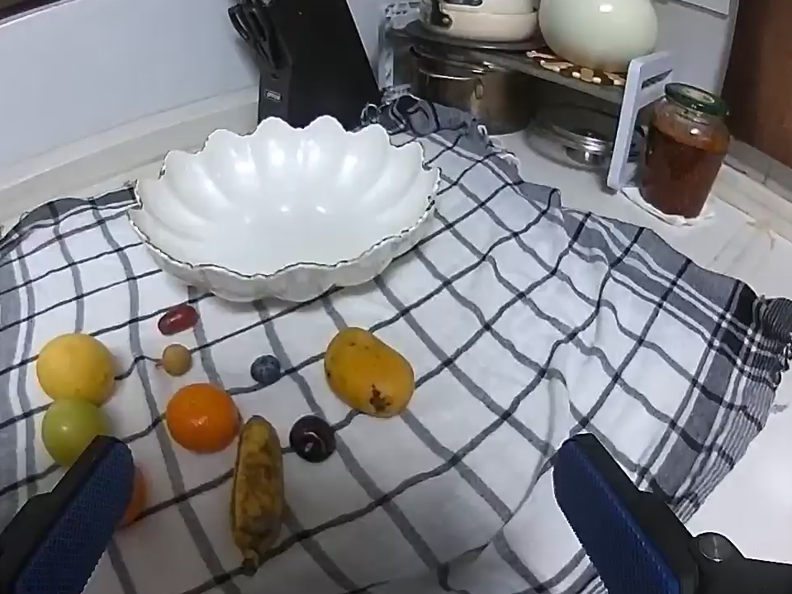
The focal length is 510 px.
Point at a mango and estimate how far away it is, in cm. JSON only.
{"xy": [367, 370], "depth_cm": 31.9}
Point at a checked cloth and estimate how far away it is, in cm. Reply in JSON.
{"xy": [502, 382], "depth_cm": 34.8}
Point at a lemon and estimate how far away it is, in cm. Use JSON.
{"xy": [74, 368], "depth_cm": 31.2}
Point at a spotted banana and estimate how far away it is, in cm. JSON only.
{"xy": [256, 490], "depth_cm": 26.5}
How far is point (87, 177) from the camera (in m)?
0.619
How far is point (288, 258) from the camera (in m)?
0.465
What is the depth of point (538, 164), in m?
0.621
